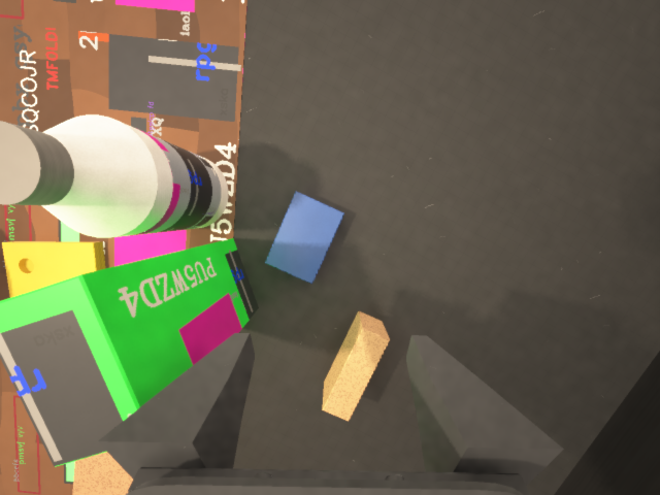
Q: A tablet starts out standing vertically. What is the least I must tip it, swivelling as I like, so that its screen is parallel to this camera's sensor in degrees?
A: Around 83°
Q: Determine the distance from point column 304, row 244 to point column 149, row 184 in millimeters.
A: Around 115 mm
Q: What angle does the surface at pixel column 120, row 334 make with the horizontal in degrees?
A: Around 90°
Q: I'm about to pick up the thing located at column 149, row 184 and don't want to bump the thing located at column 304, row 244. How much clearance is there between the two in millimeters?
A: Around 52 mm
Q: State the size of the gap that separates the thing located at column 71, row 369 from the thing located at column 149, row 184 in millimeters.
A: Around 17 mm
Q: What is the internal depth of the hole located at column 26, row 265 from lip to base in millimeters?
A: Around 5 mm
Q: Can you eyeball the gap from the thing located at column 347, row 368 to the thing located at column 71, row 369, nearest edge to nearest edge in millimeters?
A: Around 83 mm
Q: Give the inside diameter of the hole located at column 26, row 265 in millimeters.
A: Around 14 mm
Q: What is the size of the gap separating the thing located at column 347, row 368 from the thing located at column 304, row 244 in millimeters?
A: Around 49 mm
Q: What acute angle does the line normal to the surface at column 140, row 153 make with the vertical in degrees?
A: Around 56°
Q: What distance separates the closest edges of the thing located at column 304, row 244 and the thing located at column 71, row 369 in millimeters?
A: Around 23 mm
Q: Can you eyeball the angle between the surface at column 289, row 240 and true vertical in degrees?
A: Around 90°
